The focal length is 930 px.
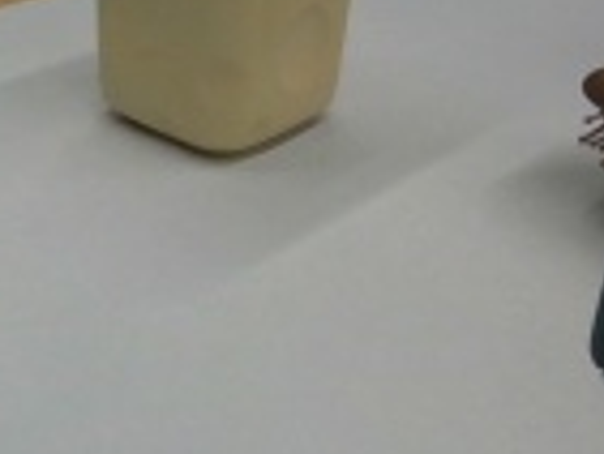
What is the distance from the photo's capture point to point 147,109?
0.373 metres

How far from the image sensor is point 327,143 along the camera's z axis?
395 millimetres

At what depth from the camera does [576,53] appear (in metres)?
0.503

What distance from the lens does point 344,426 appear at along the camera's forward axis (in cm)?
25.4

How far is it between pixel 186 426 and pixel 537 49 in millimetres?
332

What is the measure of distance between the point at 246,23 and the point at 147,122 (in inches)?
2.55

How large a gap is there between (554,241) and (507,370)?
7.7 cm

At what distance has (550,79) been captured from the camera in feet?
1.550

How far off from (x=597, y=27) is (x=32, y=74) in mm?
300

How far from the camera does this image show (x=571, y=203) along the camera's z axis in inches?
14.64

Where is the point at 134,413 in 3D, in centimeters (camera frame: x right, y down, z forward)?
(-4.4, 5.0, 24.6)

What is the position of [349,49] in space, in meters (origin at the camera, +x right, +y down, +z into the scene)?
(0.021, -0.090, 0.488)

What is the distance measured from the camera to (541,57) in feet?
1.630

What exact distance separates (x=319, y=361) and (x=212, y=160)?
12.4 cm

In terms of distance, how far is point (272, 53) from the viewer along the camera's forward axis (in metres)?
0.353

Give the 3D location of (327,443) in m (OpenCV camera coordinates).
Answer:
(0.005, 0.055, 0.247)

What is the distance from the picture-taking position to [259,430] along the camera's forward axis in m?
0.247

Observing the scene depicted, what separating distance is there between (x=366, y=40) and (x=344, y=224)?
0.614 feet
